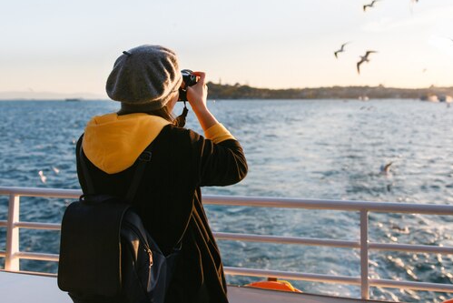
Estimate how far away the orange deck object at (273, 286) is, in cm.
276.8
